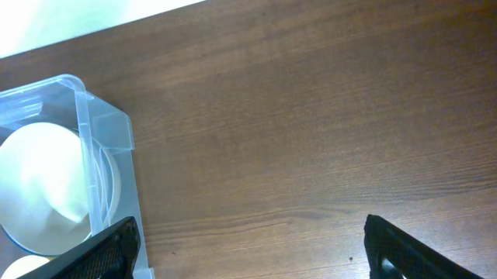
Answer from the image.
(1) the container at pixel column 54, row 101 less than 200 mm from the end effector fingertips
(Y/N)
Solution: N
